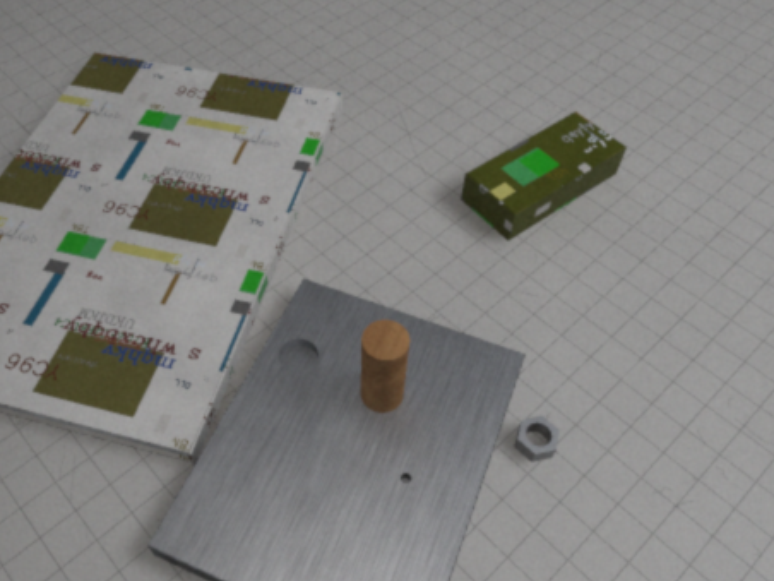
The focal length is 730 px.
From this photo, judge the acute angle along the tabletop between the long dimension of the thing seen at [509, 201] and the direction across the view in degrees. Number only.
38
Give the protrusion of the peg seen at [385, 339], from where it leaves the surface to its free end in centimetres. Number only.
4.3
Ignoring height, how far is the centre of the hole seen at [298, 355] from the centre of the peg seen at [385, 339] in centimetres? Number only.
4.2
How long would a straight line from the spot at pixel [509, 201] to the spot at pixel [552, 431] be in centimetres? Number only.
12.1
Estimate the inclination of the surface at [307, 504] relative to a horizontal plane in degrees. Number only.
0
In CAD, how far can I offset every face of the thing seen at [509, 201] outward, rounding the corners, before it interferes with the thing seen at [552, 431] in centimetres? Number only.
10.4
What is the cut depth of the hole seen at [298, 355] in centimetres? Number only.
0.6
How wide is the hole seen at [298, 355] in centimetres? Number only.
1.8
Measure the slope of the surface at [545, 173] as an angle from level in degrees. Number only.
0
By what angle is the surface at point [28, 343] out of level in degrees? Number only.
0
